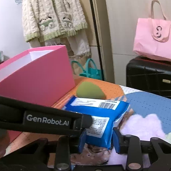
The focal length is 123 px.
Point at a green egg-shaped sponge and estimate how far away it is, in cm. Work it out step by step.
Location: (90, 90)
Opposite edges: (77, 89), (102, 91)
Span in pixels = √((102 − 77)² + (91 − 89)²) = 25 px
Real span ≈ 5.2 cm
Distance from the camera = focal length × real span / span in pixels = 123 × 5.2 / 25 = 25.6 cm
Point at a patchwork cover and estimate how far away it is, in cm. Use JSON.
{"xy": [165, 109], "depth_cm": 20.7}
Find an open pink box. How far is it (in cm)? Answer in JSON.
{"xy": [34, 81], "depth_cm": 20.7}
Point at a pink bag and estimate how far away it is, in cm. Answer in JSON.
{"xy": [159, 37], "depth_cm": 59.1}
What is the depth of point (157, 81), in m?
0.661
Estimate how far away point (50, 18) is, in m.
0.727
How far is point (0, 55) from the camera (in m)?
0.927
